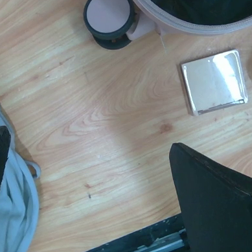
20 centimeters wide hole, the square compact at column 215, row 81 pass or not
A. No B. Yes
B. Yes
From the camera, how far is the square compact at column 215, row 81?
A. 73 centimeters B. 33 centimeters C. 49 centimeters
B. 33 centimeters
